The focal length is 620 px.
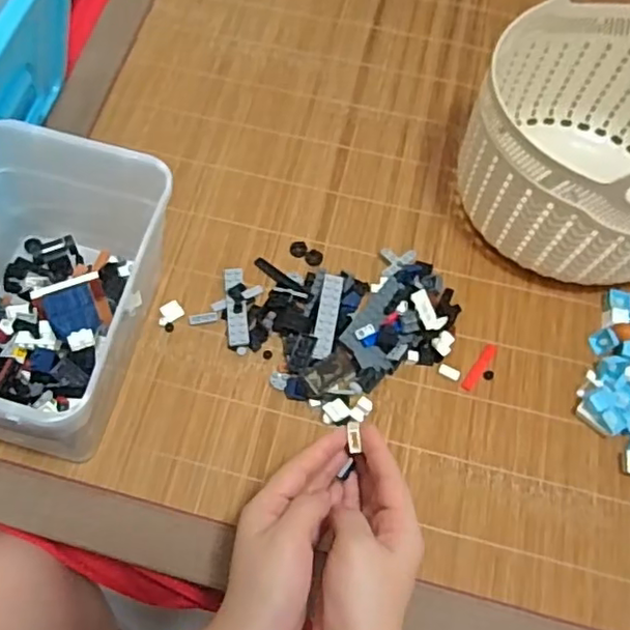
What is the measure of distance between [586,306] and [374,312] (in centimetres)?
18.5

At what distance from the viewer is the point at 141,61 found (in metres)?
0.67

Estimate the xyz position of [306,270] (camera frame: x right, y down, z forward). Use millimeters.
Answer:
(-12, -34, 560)

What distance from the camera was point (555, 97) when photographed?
0.68 metres

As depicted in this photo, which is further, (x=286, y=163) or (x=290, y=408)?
(x=286, y=163)

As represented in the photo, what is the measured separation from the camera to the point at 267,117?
654mm

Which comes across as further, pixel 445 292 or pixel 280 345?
pixel 445 292

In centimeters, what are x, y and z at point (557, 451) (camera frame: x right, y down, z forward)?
(18.2, 11.1, 51.0)

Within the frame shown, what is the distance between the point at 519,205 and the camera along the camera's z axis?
1.776 feet

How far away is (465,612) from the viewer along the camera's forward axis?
0.43 metres

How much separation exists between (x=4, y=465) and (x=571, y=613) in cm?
42.3

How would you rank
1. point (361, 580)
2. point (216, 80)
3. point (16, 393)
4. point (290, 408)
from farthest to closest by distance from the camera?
point (216, 80) → point (290, 408) → point (16, 393) → point (361, 580)

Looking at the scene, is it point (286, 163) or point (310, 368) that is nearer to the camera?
point (310, 368)

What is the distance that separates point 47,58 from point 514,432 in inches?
20.29

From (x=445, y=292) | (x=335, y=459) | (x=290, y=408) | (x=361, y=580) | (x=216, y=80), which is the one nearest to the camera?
(x=361, y=580)

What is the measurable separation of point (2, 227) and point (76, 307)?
0.556ft

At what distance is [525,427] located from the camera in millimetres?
516

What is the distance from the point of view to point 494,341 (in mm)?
556

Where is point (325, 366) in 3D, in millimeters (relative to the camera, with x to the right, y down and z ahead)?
(5, 45, 509)

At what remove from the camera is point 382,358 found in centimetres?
52.0

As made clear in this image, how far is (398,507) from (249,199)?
332 mm

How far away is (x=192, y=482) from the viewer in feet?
1.48

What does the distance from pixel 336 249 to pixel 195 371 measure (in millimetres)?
173
